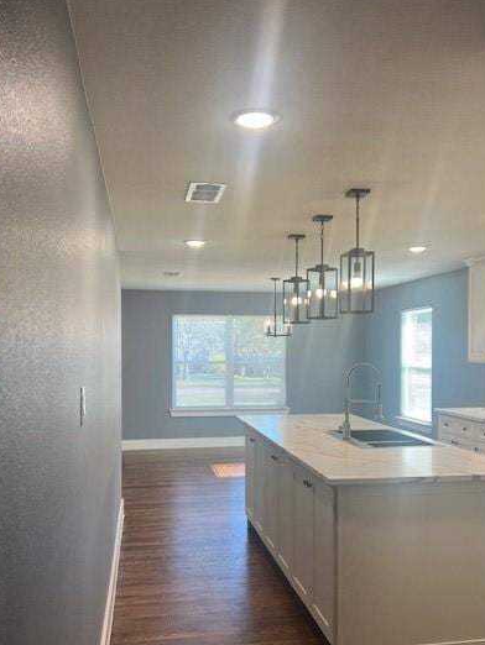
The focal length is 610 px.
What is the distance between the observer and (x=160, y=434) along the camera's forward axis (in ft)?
29.2

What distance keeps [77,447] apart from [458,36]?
1.47 metres

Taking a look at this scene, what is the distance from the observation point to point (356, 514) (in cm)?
275

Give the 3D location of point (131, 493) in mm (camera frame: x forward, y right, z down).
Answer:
(6152, -1124, 1740)

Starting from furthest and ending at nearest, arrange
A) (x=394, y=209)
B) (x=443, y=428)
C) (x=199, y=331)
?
(x=199, y=331), (x=443, y=428), (x=394, y=209)

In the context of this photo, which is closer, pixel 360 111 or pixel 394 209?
pixel 360 111

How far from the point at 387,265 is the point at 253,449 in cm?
248

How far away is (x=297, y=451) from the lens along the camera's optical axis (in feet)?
11.1

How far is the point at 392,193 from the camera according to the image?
10.4ft

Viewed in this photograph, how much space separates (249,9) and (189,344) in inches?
303

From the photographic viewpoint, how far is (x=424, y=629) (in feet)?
9.10

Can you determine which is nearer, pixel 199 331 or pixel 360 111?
pixel 360 111

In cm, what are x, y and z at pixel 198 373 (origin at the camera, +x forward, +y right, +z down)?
(906, -65, 76)

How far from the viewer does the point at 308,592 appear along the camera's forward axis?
314 cm

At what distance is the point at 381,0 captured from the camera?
1434mm

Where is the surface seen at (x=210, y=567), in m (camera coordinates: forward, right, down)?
(4.05, -0.21, 1.65)

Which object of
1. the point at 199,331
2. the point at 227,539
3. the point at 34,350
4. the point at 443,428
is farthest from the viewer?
the point at 199,331

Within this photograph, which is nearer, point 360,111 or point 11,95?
point 11,95

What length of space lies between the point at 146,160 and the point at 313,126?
776 mm

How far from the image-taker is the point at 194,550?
14.4 feet

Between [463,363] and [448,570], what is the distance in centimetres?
386

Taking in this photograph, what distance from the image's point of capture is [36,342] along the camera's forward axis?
1029mm

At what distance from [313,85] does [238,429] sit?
7585 mm
